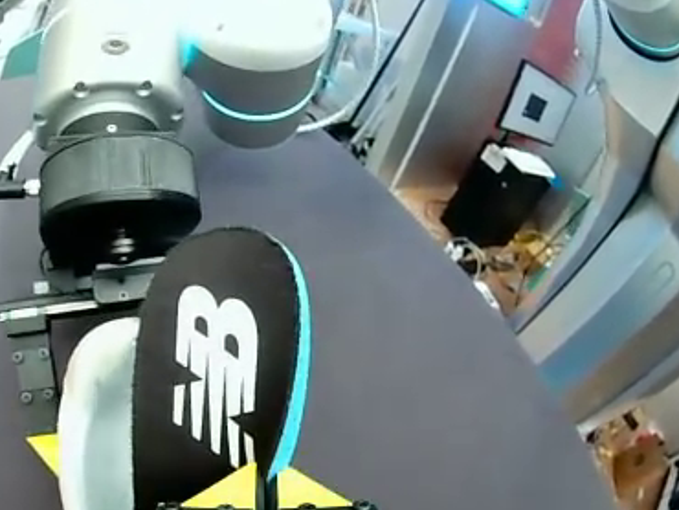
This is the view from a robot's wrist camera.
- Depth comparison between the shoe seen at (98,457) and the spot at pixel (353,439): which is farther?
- the spot at pixel (353,439)
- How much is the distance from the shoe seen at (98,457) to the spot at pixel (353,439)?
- approximately 0.184 meters
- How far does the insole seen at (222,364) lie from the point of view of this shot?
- approximately 0.101 meters
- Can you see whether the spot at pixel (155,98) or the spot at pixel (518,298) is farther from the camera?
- the spot at pixel (518,298)
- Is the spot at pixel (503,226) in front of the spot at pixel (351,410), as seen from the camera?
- no
